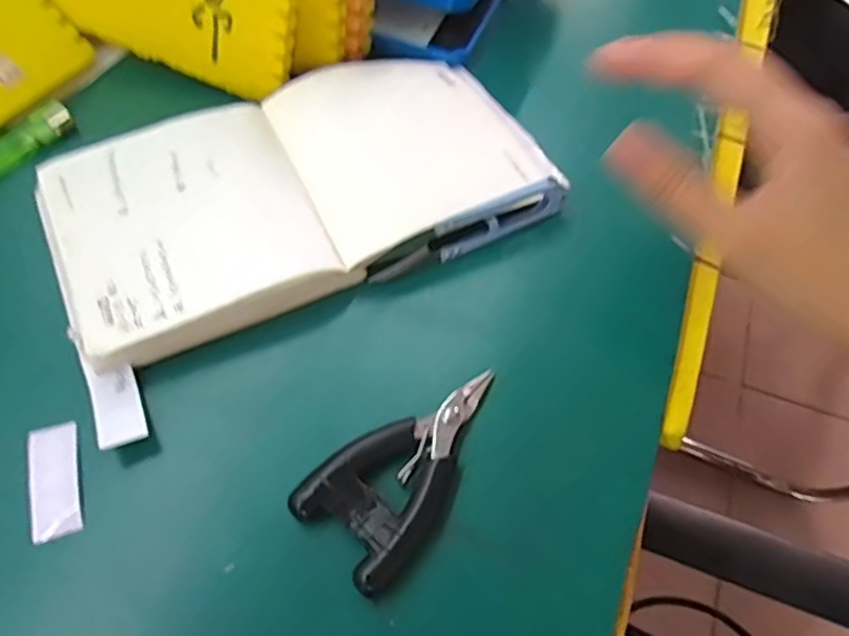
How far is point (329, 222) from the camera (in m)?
0.320
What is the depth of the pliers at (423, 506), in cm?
26.2
